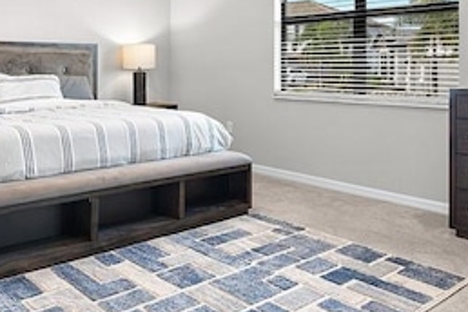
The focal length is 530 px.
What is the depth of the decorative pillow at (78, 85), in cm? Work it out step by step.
Edge pixels: (60, 86), (93, 87)
True span ≈ 32.3 cm
Span in pixels = √((93 - 60)² + (87 - 86)²) = 33 px
Depth = focal length × true span / span in pixels = 530 × 32.3 / 33 = 518.8 cm
